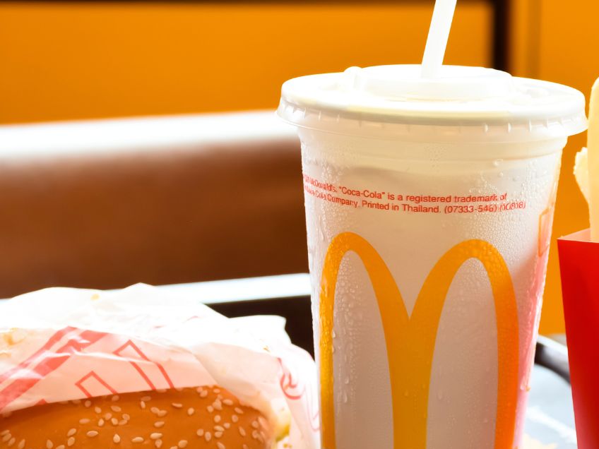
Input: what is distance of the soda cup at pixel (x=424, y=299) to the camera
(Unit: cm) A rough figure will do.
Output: About 52 centimeters from the camera.
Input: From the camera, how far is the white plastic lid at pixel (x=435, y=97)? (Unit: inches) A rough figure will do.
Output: 21 inches from the camera.
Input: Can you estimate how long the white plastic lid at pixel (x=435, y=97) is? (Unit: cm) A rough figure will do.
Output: About 9 centimeters, I think.
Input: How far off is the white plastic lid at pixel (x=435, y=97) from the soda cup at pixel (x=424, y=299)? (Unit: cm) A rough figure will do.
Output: About 6 centimeters apart.
